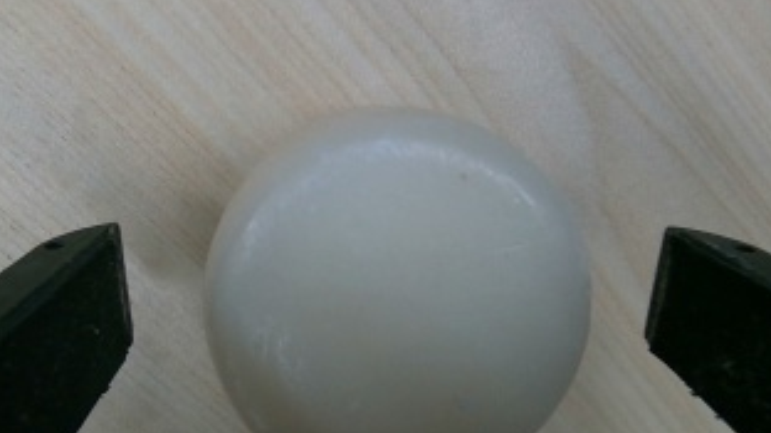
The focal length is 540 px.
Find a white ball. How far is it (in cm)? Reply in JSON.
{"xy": [396, 268], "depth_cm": 8.6}
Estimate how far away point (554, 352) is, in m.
0.091
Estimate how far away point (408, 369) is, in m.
0.088
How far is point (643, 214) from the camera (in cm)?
12.4
